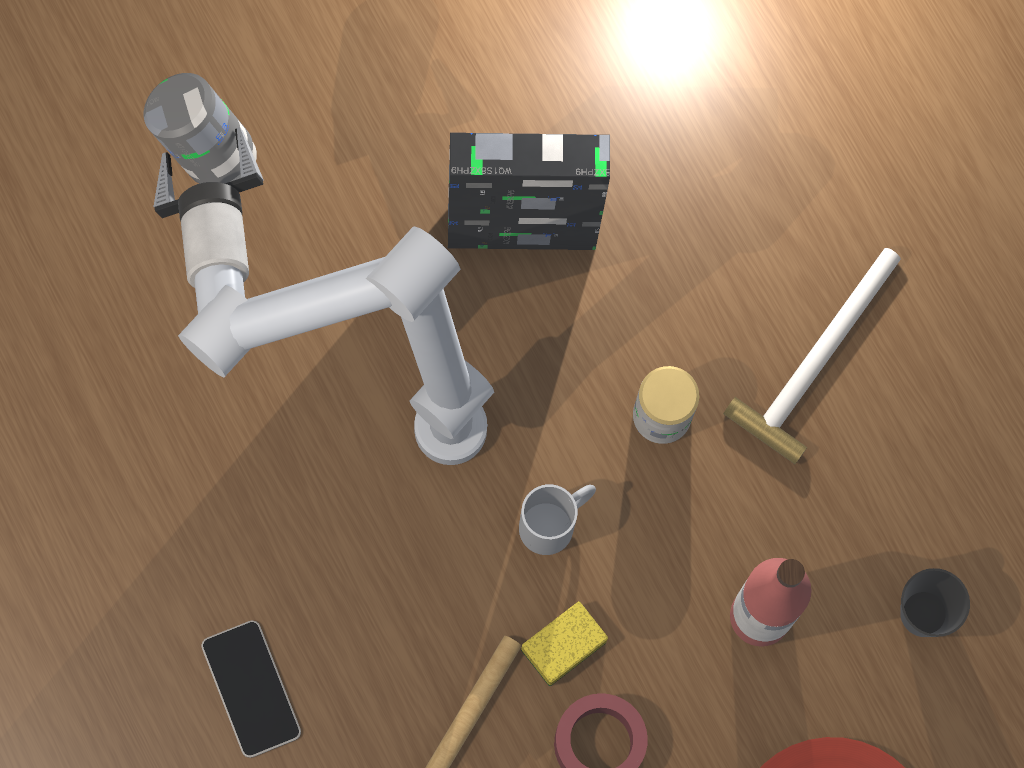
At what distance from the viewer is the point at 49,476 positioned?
344.2cm

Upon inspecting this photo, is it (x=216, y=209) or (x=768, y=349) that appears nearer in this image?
(x=216, y=209)

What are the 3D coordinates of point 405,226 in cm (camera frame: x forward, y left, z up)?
(353.6, 13.6, 20.1)

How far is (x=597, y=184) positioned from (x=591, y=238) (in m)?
0.215

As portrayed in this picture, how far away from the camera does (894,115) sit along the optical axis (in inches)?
141.49

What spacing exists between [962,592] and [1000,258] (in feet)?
1.510

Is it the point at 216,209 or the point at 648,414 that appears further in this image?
the point at 648,414

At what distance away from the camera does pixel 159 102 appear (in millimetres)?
3116

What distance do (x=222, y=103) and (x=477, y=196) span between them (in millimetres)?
357

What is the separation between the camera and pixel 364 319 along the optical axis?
3504mm

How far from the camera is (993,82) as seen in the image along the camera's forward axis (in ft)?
11.841

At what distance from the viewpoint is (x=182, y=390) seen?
136.78 inches

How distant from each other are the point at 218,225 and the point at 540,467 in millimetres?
607

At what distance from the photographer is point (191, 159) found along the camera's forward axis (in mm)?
3137

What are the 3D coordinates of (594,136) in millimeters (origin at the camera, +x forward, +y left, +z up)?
(3265, -97, 292)

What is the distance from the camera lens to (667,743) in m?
3.383
